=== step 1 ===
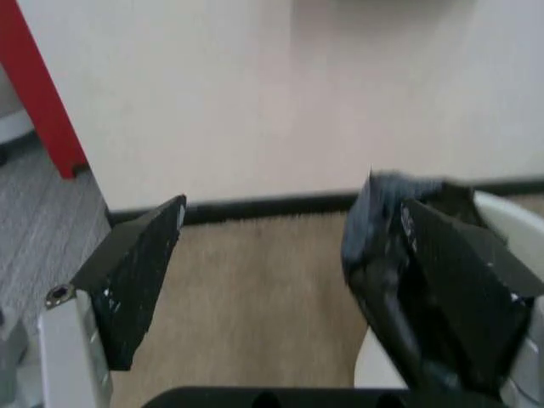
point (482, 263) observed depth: 8.2cm
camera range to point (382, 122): 55.0cm
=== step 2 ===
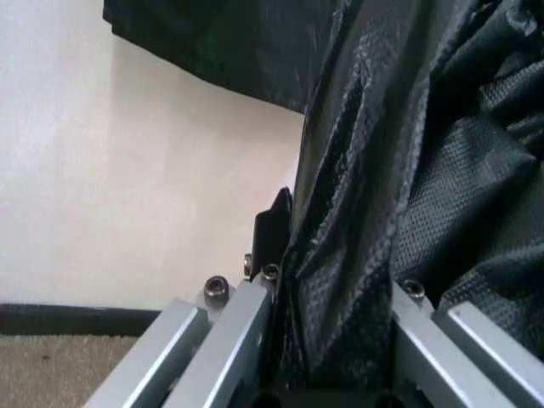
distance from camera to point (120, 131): 31.1cm
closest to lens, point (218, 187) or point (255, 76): Point (255, 76)
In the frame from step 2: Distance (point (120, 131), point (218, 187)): 13.2cm
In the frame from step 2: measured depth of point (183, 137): 33.9cm
